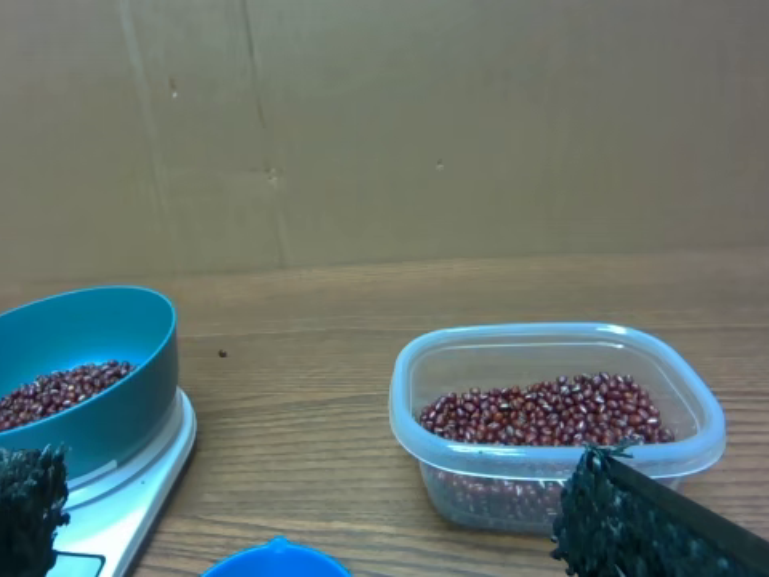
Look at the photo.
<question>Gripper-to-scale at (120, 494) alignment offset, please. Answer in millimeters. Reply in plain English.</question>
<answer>122 mm to the left and 174 mm down to line up with the scale at (120, 494).</answer>
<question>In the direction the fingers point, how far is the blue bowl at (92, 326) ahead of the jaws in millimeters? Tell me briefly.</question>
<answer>280 mm forward.</answer>
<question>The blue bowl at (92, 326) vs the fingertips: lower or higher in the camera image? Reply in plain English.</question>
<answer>In the camera image, the blue bowl at (92, 326) appears higher than the fingertips.</answer>
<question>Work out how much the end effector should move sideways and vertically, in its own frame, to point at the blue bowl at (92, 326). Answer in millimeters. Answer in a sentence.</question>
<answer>The in-plane displacement from the gripper axis to the blue bowl at (92, 326) amounts to 180 mm to the left and 124 mm down.</answer>
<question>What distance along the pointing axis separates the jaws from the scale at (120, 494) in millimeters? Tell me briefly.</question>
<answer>Estimated 160 mm.</answer>
